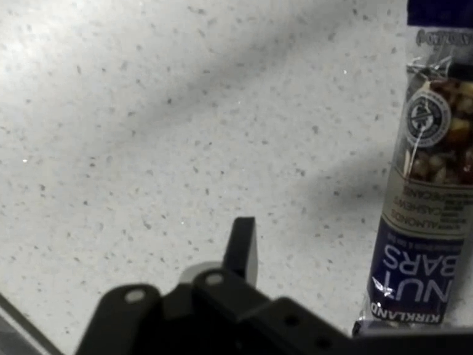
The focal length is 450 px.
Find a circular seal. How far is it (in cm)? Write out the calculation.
Position in the image: (429, 114)
Endpoints: (428, 90), (428, 146)
Apparent size = 146 - 90 = 56 px
Physical size ≈ 2.0 cm
Depth = focal length * physical size / apparent size = 450 * 2.0 / 56 = 16.1 cm
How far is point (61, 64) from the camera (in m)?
0.185
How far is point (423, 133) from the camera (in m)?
0.158
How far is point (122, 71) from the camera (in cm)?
18.3
